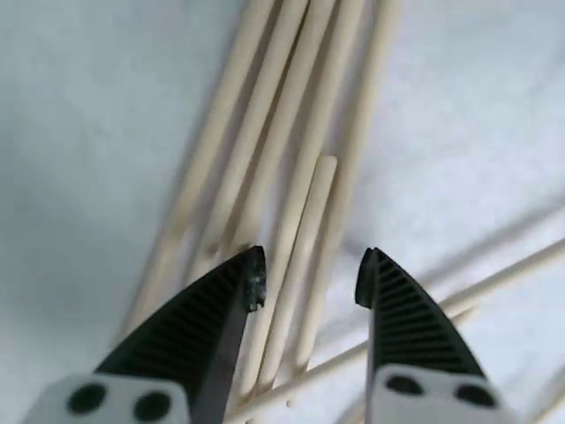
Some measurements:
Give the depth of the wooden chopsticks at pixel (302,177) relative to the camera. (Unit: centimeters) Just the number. 12.5
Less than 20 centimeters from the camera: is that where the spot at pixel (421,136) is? yes
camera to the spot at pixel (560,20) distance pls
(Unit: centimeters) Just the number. 11.1
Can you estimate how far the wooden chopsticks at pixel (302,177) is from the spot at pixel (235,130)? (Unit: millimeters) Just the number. 25
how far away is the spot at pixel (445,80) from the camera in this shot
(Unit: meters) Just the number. 0.116
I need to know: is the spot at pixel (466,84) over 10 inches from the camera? no
